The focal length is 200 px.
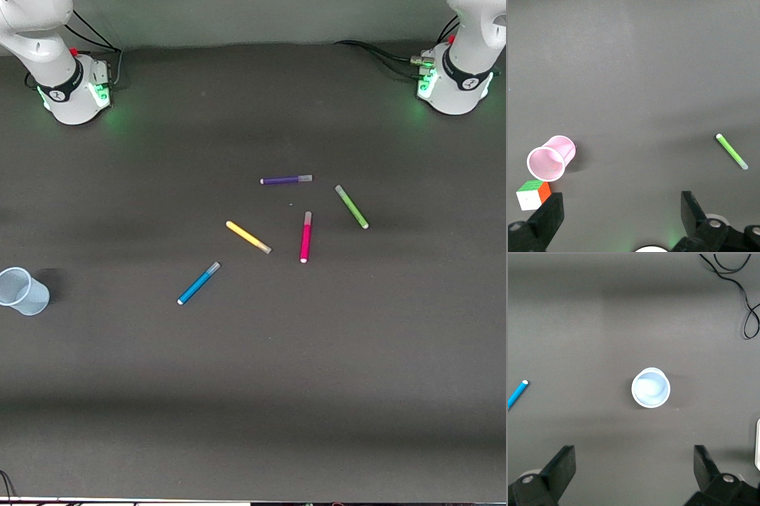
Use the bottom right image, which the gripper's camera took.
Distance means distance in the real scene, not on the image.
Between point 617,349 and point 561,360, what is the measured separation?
0.533 feet

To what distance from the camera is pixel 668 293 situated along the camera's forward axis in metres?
0.539

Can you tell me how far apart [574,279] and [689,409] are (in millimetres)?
477

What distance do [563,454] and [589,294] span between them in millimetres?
513

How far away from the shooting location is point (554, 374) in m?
0.593

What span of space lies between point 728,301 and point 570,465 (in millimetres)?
556

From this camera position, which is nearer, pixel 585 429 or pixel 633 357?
pixel 633 357

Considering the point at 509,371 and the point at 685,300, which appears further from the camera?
the point at 509,371

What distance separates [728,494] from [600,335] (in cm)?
52.8

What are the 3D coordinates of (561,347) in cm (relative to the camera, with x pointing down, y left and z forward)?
(-9.2, 20.4, 58.1)

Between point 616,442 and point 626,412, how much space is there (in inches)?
3.89

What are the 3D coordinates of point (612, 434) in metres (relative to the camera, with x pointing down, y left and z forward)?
(0.160, 0.062, 0.601)

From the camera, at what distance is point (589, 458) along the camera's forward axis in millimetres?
616

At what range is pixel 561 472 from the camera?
0.129 metres

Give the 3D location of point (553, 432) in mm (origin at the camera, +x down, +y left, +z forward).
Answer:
(158, 238, 615)

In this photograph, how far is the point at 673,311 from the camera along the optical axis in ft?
1.784

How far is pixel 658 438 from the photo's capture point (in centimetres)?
59.0

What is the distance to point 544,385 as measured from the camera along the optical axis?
0.599m

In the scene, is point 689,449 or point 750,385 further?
point 689,449

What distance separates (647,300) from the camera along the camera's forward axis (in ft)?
1.792

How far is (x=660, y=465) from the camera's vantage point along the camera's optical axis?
1.970ft
